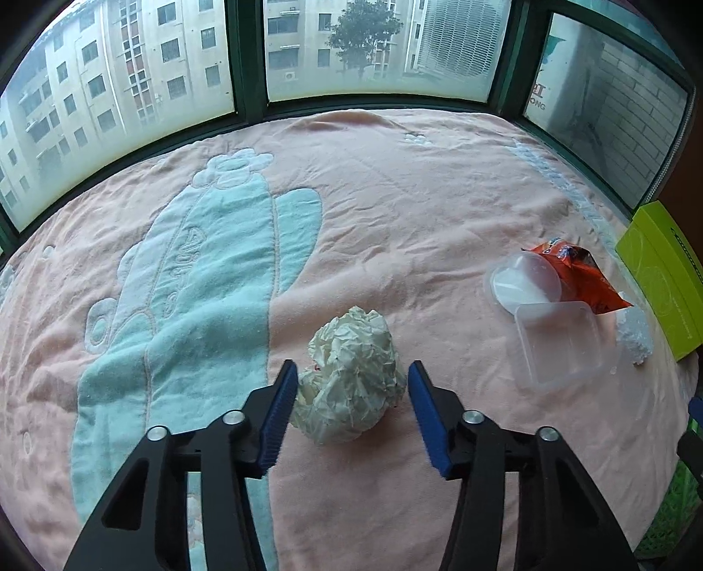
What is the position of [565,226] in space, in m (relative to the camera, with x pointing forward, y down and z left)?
(0.252, -0.091, -0.270)

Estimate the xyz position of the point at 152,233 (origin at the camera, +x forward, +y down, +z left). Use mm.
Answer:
(211, -65, 197)

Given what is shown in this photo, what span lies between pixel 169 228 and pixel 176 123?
0.274 meters

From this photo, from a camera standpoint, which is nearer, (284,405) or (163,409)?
(284,405)

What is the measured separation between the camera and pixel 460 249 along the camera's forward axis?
0.211 metres

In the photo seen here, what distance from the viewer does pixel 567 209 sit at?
273 mm

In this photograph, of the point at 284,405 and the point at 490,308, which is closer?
the point at 284,405

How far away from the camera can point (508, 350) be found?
6.42 inches

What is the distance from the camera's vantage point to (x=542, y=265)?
163mm

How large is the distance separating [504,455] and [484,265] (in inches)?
6.97

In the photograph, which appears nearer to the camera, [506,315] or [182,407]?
[182,407]

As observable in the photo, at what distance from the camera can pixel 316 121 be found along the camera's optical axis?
0.334 metres

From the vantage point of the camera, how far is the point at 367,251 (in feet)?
0.668

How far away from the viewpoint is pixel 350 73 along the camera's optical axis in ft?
1.223

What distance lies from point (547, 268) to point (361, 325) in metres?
0.153

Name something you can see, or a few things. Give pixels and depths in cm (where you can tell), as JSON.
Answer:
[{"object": "crumpled white paper ball", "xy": [352, 374], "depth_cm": 10.2}, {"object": "round clear lid", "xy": [525, 281]}, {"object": "pink blanket", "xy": [396, 198], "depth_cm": 24.4}]

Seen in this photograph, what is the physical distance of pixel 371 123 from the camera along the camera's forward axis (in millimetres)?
351

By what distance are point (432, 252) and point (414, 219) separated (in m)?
0.041
